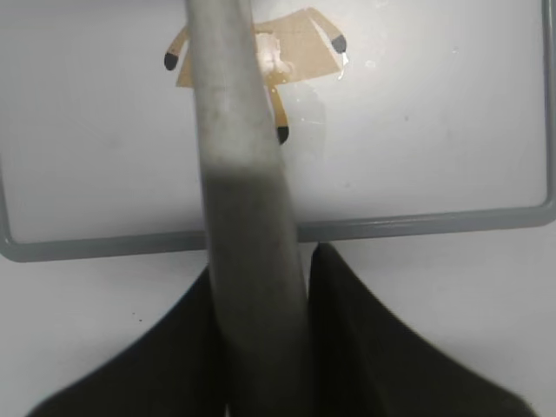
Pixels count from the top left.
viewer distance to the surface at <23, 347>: 19.4 cm
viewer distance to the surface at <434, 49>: 15.6 cm
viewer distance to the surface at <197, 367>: 6.7 cm
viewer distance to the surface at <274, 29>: 15.9 cm
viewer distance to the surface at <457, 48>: 15.5 cm
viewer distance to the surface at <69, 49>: 16.8 cm
